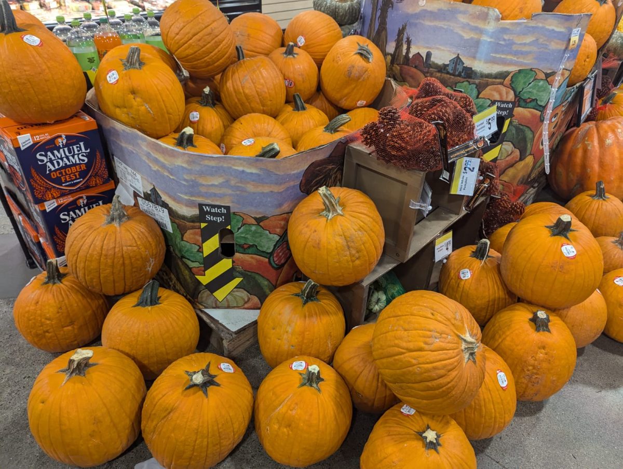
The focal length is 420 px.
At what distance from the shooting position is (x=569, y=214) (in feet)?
6.47

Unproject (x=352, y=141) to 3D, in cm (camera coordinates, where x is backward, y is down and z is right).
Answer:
(-175, -39, 17)

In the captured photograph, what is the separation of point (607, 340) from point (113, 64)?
270 centimetres

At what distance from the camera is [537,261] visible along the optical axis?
1.74 m

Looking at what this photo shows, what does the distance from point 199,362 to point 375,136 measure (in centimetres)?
105

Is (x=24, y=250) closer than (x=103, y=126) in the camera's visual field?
No

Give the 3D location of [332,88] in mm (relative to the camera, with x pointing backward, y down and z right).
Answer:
(-2324, -819, 115)

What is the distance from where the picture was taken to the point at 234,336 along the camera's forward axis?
177cm

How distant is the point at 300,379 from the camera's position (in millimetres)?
1445

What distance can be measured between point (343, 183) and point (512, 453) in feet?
4.18

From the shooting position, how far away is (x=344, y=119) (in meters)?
1.87

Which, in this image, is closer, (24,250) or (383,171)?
(383,171)

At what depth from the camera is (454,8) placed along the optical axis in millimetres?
2201

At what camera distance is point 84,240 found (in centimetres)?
160

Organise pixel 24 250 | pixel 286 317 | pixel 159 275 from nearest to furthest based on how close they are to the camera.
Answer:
pixel 286 317, pixel 159 275, pixel 24 250

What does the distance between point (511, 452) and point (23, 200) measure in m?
2.43

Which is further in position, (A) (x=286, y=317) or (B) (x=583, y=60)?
(B) (x=583, y=60)

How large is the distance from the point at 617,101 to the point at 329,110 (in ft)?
8.41

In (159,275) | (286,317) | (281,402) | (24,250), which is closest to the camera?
(281,402)

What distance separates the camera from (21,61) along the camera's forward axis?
1534 millimetres

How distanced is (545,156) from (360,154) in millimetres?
1521

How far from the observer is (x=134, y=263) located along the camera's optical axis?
1.66 m

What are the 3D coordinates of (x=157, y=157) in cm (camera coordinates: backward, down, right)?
(-160, -30, -59)
